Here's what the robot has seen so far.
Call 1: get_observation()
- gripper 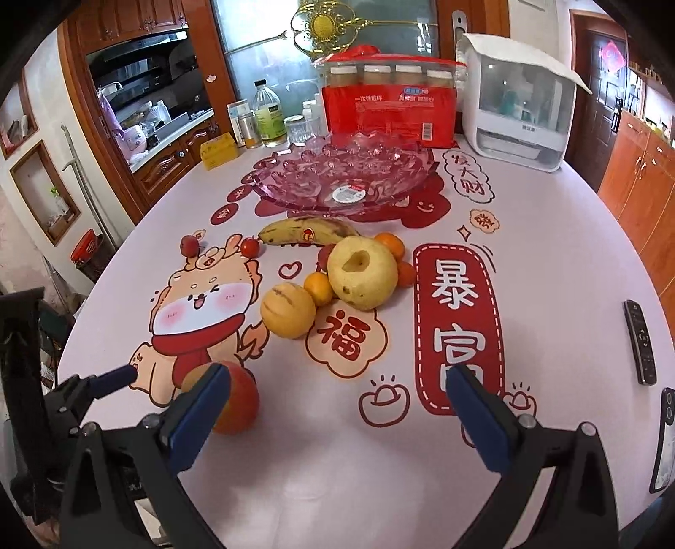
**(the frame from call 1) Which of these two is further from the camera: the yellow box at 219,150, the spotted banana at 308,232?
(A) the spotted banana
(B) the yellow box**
B

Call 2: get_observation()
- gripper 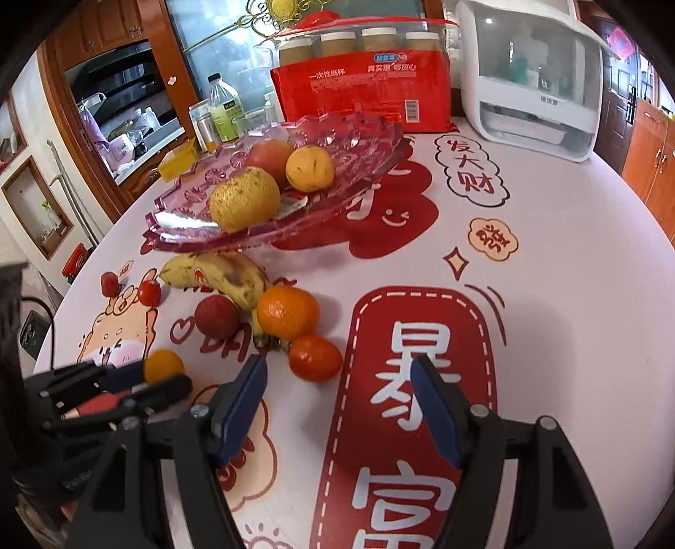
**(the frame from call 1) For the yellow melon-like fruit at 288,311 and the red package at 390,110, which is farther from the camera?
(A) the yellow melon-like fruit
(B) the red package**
B

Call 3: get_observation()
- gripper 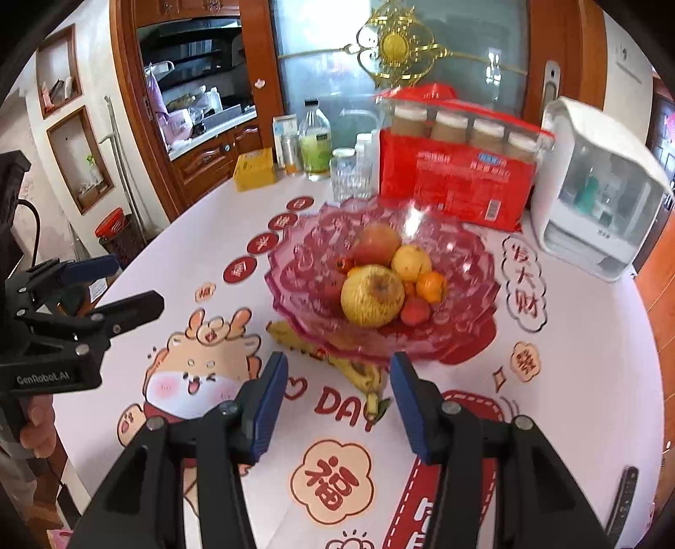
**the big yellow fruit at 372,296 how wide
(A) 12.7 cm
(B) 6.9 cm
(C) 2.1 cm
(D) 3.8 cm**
B

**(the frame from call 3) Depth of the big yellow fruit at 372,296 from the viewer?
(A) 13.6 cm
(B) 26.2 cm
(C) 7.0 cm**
B

